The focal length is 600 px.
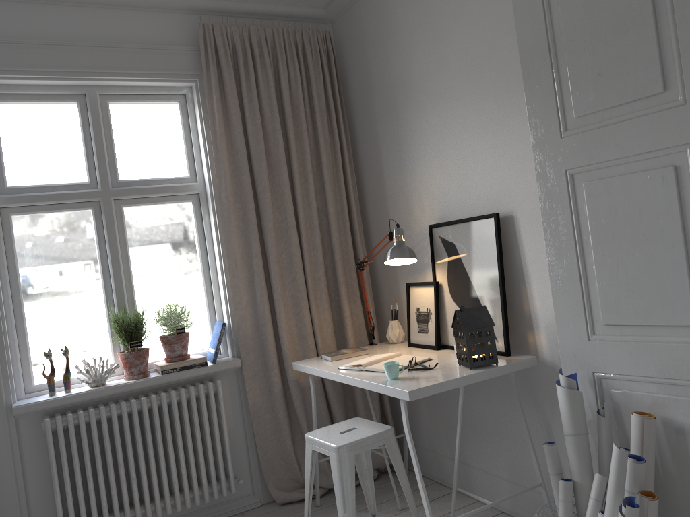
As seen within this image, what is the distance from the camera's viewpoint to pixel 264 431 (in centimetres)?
326

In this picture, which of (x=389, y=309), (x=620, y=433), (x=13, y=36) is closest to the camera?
(x=620, y=433)

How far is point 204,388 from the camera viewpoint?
3.11 m

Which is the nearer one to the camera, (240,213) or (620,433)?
(620,433)

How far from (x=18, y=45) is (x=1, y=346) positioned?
4.69ft

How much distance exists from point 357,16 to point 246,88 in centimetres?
78

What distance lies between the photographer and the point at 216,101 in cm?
320

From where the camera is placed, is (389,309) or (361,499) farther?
(389,309)

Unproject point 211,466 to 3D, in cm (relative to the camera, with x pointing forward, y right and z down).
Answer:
(306, -68, 108)

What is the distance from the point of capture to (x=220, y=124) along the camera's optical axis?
3.20 meters

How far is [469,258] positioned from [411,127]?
0.81m

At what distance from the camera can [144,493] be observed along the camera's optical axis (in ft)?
9.52

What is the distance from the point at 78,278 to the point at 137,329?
41cm

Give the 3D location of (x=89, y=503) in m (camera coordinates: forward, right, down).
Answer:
(2.83, -1.21, 1.17)

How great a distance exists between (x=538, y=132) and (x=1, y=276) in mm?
2499

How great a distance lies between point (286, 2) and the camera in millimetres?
3450

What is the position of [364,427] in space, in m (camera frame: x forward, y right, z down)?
(2.65, 0.09, 0.76)

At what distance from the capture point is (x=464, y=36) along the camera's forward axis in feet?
8.75

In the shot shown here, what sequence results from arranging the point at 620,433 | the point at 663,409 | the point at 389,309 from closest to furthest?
1. the point at 663,409
2. the point at 620,433
3. the point at 389,309

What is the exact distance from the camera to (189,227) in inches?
131

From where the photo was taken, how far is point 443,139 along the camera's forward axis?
2887mm

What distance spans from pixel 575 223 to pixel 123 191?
2237 mm

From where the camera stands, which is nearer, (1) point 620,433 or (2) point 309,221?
(1) point 620,433
